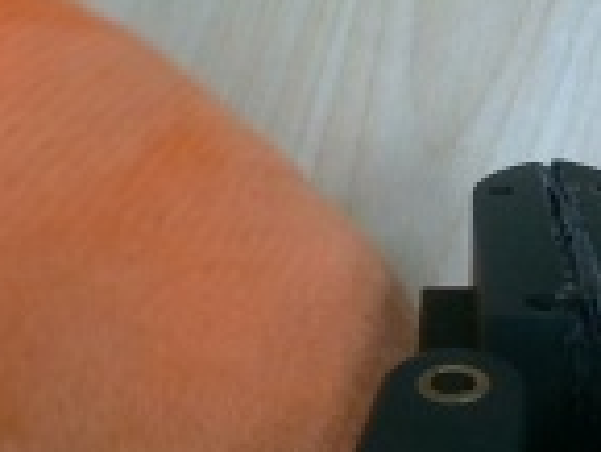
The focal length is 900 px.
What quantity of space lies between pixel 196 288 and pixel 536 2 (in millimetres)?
72

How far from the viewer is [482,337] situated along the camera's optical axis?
0.262 feet

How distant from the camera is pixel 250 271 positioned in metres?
0.122

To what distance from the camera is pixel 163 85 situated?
134mm

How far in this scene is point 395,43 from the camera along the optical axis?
141mm

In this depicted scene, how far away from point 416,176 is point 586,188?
3.9cm

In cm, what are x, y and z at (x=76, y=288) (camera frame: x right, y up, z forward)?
(-2.8, -0.8, 12.2)

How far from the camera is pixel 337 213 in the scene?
0.431 feet

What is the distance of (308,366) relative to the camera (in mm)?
110

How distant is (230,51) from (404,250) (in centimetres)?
4.0

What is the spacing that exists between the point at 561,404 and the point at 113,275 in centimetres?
6.5

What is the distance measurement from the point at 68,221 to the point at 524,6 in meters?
0.077

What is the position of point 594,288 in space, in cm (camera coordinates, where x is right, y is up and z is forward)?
(2.7, -0.6, 8.1)

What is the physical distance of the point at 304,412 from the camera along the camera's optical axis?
10.9 cm

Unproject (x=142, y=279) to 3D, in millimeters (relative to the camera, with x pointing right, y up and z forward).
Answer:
(-20, -7, 122)

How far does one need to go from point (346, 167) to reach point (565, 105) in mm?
37

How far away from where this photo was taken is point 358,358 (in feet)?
0.330

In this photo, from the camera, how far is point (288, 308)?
0.389 feet

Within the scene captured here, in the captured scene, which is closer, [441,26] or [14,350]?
[14,350]
